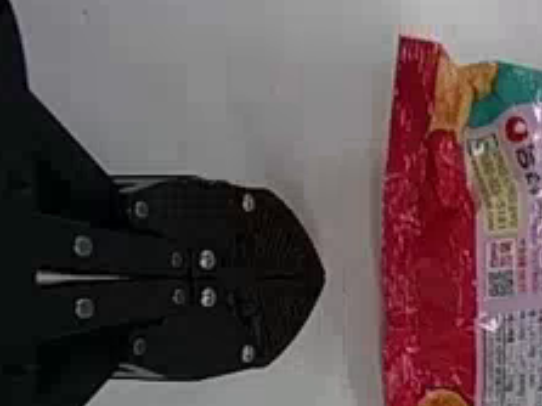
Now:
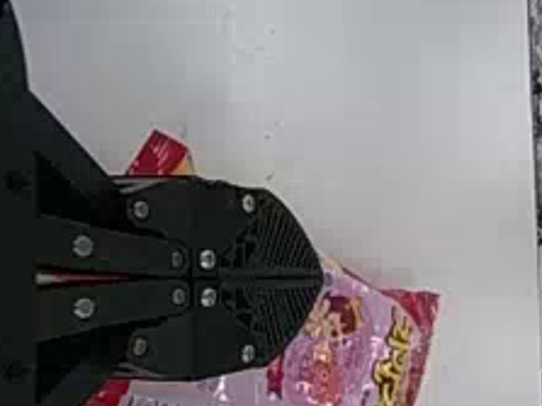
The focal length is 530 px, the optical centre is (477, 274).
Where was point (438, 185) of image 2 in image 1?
out of view
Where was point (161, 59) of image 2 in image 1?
out of view
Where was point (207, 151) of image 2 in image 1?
out of view
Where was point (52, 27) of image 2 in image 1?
out of view
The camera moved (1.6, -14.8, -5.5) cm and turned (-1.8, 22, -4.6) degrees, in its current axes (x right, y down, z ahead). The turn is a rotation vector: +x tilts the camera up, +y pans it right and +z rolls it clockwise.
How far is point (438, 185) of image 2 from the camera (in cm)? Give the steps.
Match in image 1: out of view, so can't triangulate
Depth ≈ 46.8 cm
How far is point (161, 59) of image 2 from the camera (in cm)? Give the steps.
Match in image 1: out of view, so can't triangulate
Depth ≈ 26.0 cm
